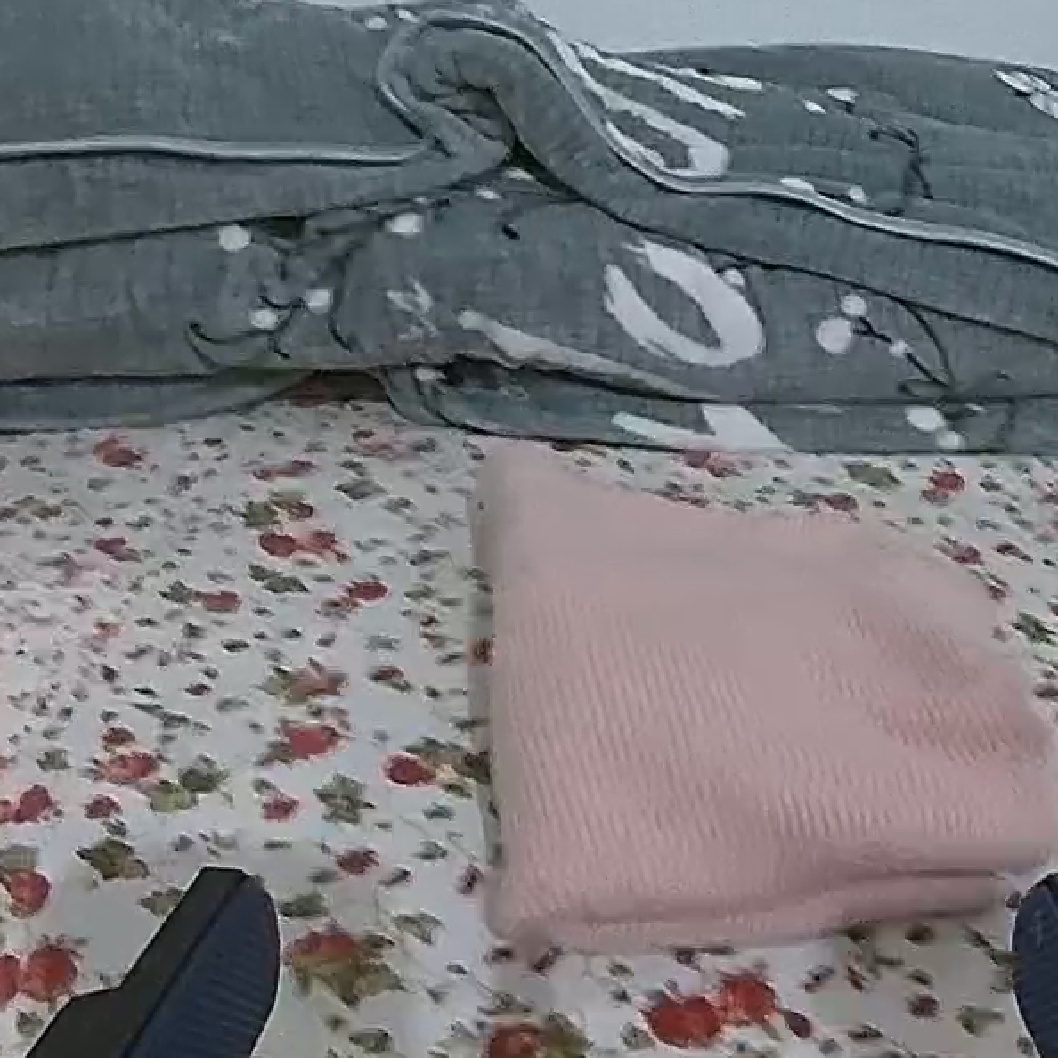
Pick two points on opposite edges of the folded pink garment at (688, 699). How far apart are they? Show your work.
True span: about 20.2 cm
Endpoints: (474, 697), (1040, 704)
Span in the image = sqrt((1040 - 474)^2 + (704 - 697)^2) = 566 px
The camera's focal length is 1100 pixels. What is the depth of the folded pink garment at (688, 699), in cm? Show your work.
Depth = focal length * true span / span in the image = 1100 * 20.2 / 566 = 39.3 cm
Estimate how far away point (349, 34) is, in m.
0.640
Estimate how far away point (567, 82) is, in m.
0.623
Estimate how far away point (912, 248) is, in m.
0.632
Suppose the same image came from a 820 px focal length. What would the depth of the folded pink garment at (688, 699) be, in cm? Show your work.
Depth = focal length * true span / span in the image = 820 * 20.2 / 566 = 29.3 cm
